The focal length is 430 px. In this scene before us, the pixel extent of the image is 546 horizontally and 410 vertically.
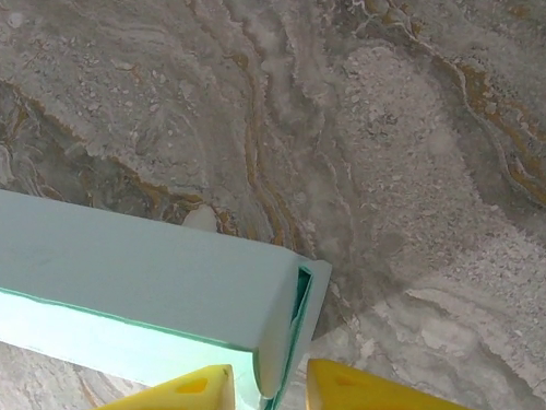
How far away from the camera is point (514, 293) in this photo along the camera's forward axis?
0.196m

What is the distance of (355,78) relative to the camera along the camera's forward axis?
223 millimetres

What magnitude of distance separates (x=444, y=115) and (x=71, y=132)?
0.206 m

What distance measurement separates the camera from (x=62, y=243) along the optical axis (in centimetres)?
10.0

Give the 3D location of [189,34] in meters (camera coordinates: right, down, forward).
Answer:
(-0.047, -0.096, 0.243)

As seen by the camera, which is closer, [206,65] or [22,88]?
[206,65]

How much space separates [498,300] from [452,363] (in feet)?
0.119

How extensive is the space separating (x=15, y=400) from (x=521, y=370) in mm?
264

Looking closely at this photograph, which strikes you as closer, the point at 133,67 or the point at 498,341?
the point at 498,341

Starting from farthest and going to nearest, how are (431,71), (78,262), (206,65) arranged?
1. (206,65)
2. (431,71)
3. (78,262)

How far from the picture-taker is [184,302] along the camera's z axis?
0.087 meters

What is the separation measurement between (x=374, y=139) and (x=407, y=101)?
0.025 meters

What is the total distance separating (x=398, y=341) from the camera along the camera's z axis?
20.2 cm

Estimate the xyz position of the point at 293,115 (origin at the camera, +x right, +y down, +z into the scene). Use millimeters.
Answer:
(10, -47, 226)

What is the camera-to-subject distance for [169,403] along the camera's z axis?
71 millimetres

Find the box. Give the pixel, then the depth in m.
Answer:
(110, 270), 0.094 m

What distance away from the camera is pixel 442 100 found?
213 mm

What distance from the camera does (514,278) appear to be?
7.74 inches
